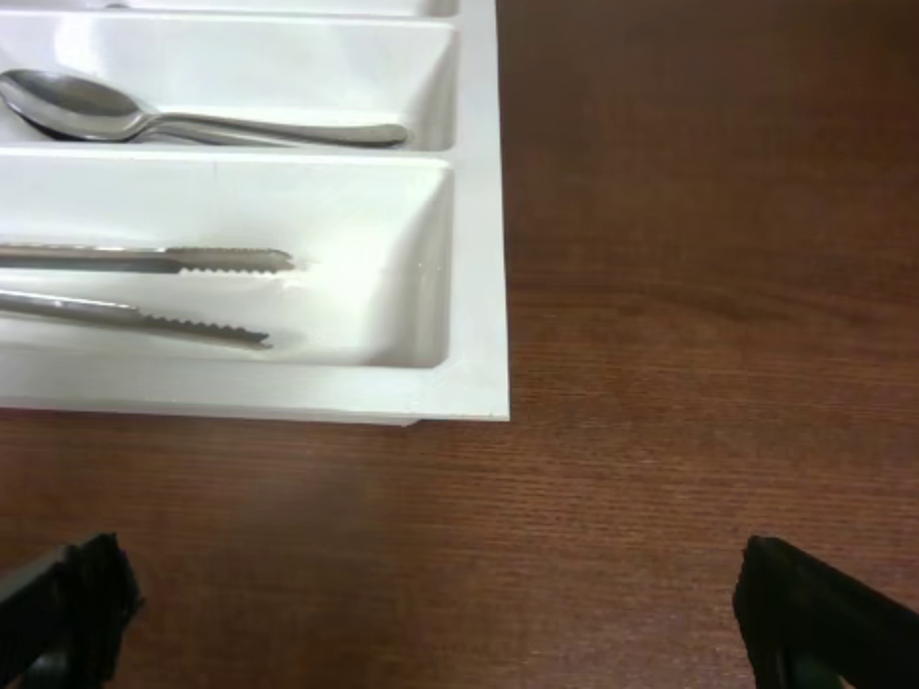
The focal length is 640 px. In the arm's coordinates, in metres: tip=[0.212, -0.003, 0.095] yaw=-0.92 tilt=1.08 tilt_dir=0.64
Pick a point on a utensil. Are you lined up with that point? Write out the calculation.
Utensil: pixel (99, 313)
Going straight down, the gripper lands at: (421, 685)
Offset right in the image ≈ -0.125 m
Offset up in the image ≈ 0.123 m
Image right, in the arm's axes = (cos(yaw), sin(yaw)) = (cos(-0.92), sin(-0.92)) = (0.606, -0.796)
Image up, in the arm's axes = (-sin(yaw), cos(yaw)) = (0.796, 0.606)
Move = offset right * image right + offset up * image up = -0.125 * (0.606, -0.796) + 0.123 * (0.796, 0.606) = (0.022, 0.174) m
Goal = tip + move = (0.212, -0.003) + (0.022, 0.174) = (0.234, 0.171) m
Distance to move = sqrt(0.022^2 + 0.174^2) = 0.175 m
Lined up (within 0.02 m)? 0.175 >= 0.02, so no
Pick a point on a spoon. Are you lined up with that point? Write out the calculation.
Spoon: pixel (71, 107)
Going straight down, the gripper lands at: (421, 685)
Offset right in the image ≈ -0.167 m
Offset up in the image ≈ 0.233 m
Image right, in the arm's axes = (cos(yaw), sin(yaw)) = (cos(-0.92), sin(-0.92)) = (0.606, -0.796)
Image up, in the arm's axes = (-sin(yaw), cos(yaw)) = (0.796, 0.606)
Move = offset right * image right + offset up * image up = -0.167 * (0.606, -0.796) + 0.233 * (0.796, 0.606) = (0.084, 0.274) m
Goal = tip + move = (0.212, -0.003) + (0.084, 0.274) = (0.296, 0.271) m
Distance to move = sqrt(0.084^2 + 0.274^2) = 0.287 m
Lined up (within 0.02 m)? 0.287 >= 0.02, so no
